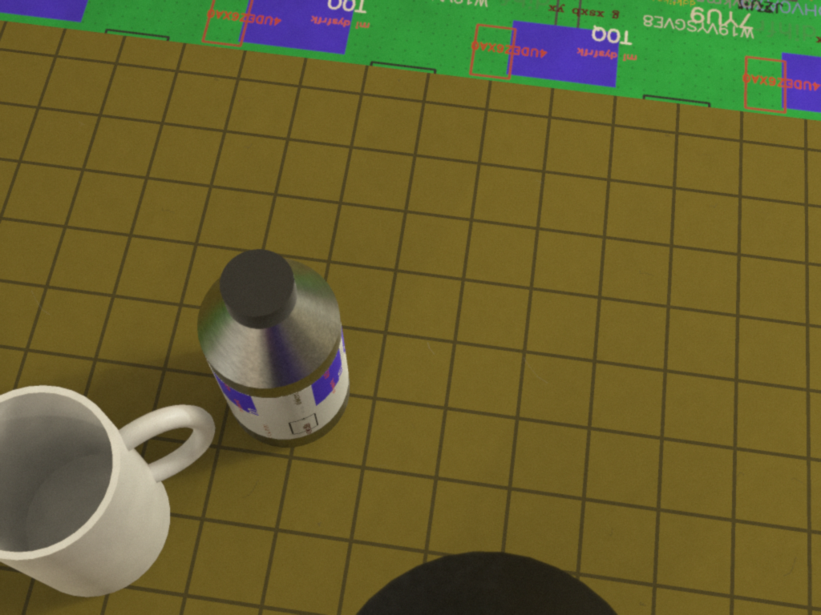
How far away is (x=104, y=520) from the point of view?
42.1 cm

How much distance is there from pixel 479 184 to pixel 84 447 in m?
0.254

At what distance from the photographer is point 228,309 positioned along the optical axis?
422 millimetres

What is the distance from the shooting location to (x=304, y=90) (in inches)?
24.22

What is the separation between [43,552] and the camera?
40.9 cm

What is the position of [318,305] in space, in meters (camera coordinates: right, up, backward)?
(-0.039, 0.001, -0.447)

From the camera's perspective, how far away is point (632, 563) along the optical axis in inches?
19.95

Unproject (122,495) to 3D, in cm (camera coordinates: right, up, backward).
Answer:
(-11.8, -7.7, -43.0)

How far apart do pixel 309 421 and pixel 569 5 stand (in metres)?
1.091

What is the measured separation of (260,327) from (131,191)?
0.202 meters

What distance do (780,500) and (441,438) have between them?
0.561 ft

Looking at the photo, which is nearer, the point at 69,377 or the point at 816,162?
the point at 69,377

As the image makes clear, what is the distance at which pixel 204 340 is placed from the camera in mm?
450

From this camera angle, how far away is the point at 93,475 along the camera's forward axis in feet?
1.700

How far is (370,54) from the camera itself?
140.9 cm

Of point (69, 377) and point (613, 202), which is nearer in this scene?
point (69, 377)

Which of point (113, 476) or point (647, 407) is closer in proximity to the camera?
point (113, 476)
